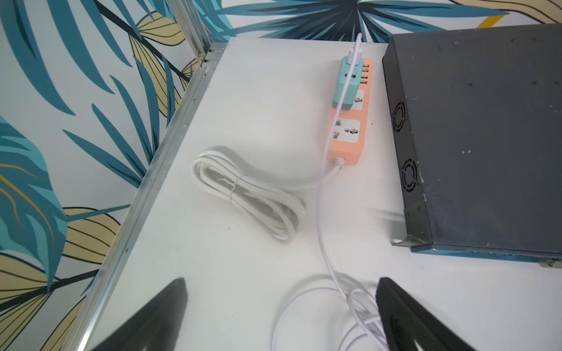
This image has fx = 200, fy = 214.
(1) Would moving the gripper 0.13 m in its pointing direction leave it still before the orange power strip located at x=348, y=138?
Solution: Yes.
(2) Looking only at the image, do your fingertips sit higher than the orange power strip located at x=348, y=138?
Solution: No.
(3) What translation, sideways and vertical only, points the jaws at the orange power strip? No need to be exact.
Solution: 0.09 m to the right, 0.01 m up.
